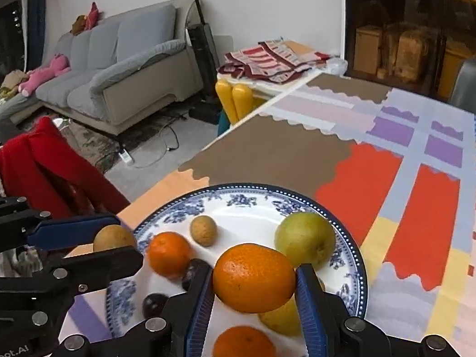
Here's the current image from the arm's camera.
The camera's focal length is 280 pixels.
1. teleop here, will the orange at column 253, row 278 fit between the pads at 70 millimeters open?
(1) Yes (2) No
(1) Yes
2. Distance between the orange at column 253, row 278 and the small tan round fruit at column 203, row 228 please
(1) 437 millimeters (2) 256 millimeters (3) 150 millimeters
(3) 150 millimeters
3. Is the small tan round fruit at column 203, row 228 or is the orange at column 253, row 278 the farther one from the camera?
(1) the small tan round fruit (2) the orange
(1) the small tan round fruit
